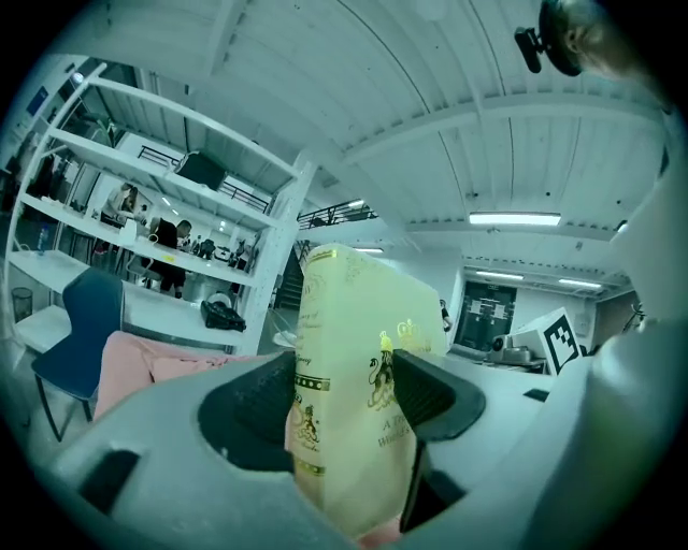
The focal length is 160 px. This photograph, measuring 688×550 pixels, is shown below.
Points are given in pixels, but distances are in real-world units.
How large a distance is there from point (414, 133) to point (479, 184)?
45.37 inches

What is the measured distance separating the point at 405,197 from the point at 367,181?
2.309ft

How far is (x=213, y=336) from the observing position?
0.823 meters

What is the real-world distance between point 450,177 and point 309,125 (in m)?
1.863

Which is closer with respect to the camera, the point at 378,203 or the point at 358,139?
the point at 358,139

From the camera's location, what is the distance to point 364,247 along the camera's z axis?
4.938 meters

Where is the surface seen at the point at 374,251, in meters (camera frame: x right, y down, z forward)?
(0.931, -0.604, 4.709)

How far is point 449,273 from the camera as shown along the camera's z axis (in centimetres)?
337.4

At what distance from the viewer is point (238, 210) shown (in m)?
0.863

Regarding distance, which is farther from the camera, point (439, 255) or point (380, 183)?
point (439, 255)

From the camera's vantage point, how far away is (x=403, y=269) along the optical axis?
410.2 cm

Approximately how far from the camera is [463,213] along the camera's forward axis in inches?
87.09

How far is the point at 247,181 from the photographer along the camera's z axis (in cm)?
126.6

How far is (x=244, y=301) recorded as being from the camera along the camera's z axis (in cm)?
123.3

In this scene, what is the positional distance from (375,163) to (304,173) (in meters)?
1.306

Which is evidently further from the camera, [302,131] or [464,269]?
[464,269]

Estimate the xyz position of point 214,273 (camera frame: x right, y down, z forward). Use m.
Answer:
(-0.761, 0.007, 0.813)
